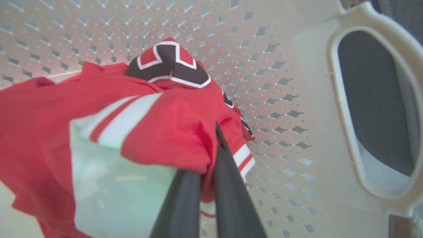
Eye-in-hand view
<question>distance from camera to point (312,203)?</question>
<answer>That's 11.8 cm.</answer>
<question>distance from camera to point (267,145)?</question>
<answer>That's 14.6 cm.</answer>
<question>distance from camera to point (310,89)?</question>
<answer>That's 10.2 cm.</answer>
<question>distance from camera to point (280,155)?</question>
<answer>That's 13.7 cm.</answer>
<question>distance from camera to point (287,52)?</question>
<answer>That's 10.1 cm.</answer>
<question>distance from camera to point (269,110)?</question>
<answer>That's 13.2 cm.</answer>
